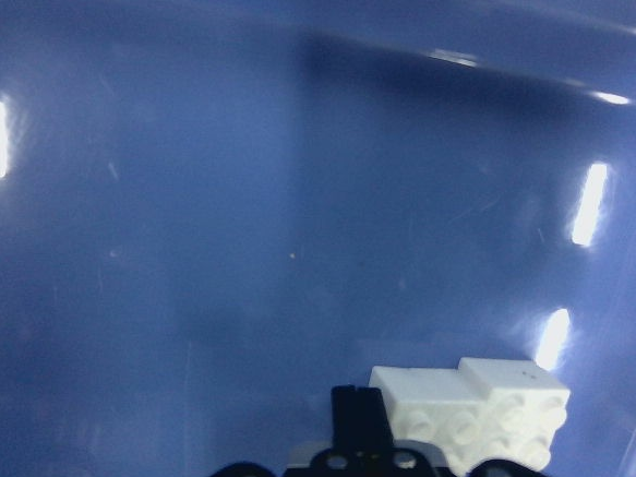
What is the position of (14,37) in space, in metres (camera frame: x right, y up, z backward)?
(-0.068, 0.045, -0.112)

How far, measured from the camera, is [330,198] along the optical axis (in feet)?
0.472

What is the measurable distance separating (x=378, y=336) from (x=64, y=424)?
3.78 inches

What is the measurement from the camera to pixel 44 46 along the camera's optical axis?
0.114 meters

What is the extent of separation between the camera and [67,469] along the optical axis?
0.489 ft

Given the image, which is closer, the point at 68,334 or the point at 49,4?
the point at 49,4

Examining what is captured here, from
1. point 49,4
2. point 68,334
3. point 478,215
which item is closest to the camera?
point 49,4

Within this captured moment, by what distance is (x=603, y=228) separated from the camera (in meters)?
0.174

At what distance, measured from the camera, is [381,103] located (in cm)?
13.9

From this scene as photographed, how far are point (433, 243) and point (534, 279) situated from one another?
0.140 feet

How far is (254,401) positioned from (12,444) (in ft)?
0.225

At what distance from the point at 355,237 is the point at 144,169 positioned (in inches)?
2.43

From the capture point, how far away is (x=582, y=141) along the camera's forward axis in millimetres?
160

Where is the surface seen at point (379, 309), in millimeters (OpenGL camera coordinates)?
(19, -22, -160)

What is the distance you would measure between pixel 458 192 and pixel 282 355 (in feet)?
0.242

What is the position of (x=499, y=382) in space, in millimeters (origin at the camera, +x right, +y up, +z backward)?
(58, -46, -162)

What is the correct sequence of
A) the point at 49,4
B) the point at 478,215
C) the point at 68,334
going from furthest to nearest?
the point at 478,215, the point at 68,334, the point at 49,4

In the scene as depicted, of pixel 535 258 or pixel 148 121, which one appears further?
pixel 535 258

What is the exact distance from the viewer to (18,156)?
0.392 feet

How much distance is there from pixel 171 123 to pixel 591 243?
143 mm

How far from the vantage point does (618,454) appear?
0.216 m

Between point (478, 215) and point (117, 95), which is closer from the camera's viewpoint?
point (117, 95)

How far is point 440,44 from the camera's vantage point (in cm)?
13.4
